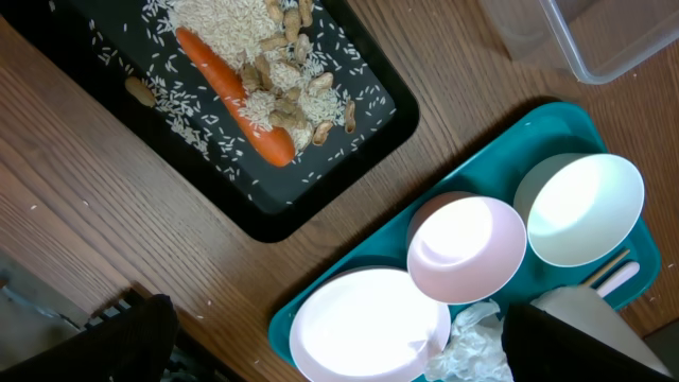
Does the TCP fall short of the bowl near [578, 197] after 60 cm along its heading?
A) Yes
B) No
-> B
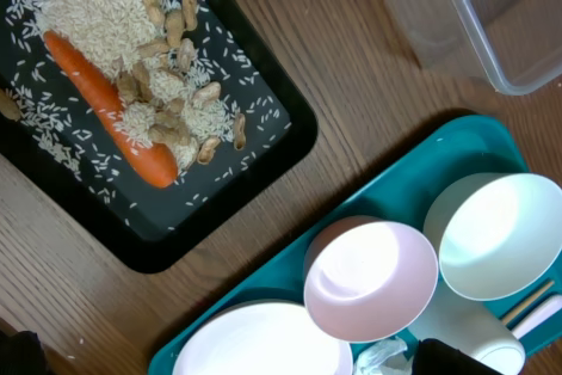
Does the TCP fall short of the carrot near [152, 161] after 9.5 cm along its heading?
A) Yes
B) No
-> A
